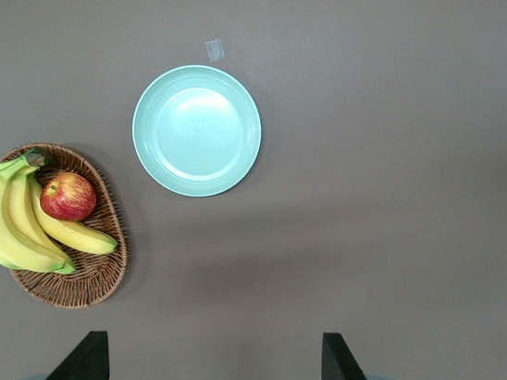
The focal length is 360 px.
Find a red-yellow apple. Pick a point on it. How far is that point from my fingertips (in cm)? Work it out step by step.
Where the fingertips would meet: at (216, 339), depth: about 16.4 cm
Red-yellow apple: at (67, 198), depth: about 52.3 cm
Forward = object depth - fingertip depth = 52.3 - 16.4 = 35.9 cm
Right of the fingertips: about -24.0 cm
Down from the fingertips: about -6.9 cm
Straight-line distance = sqrt(forward^2 + right^2 + down^2) = sqrt(35.9^2 + (-24.0)^2 + (-6.9)^2) = 43.7 cm
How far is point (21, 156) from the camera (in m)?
0.507
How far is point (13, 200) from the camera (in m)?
0.517
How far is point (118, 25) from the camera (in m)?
0.542
